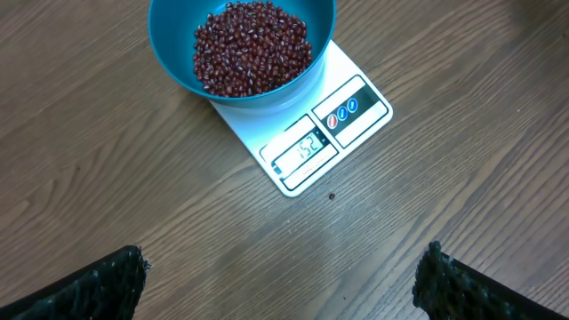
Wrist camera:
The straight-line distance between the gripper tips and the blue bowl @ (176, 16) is 27.8 centimeters.
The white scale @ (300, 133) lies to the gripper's right.
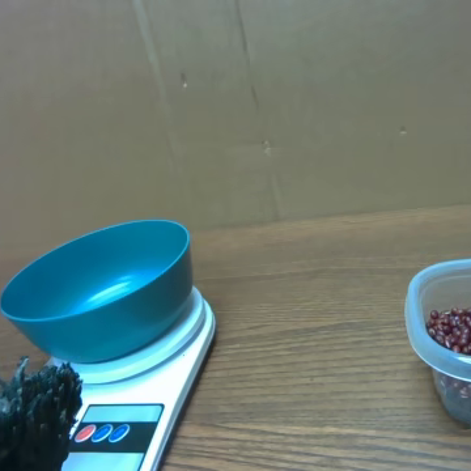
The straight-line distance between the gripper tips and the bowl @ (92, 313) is 26.0 centimeters.
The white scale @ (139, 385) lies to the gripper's left.
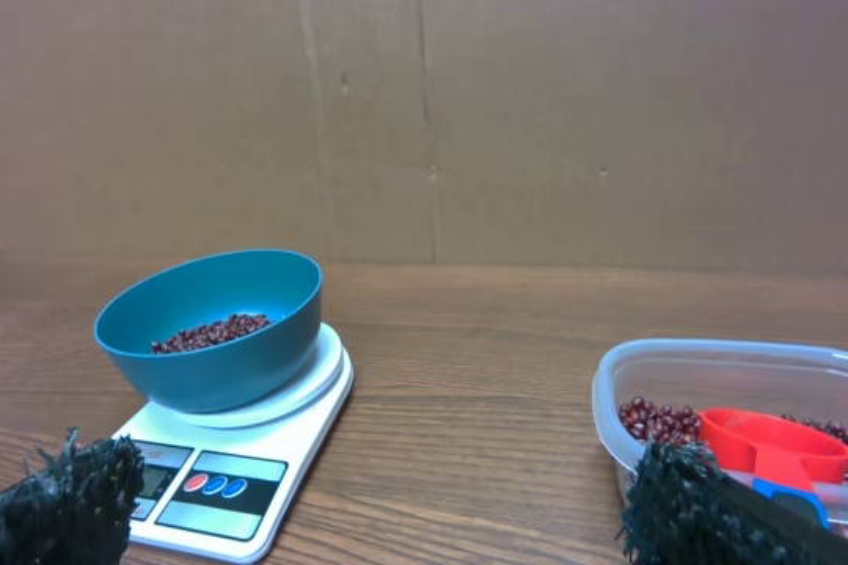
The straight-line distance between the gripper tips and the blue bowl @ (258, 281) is 39.6 centimeters.
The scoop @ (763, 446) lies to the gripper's right.
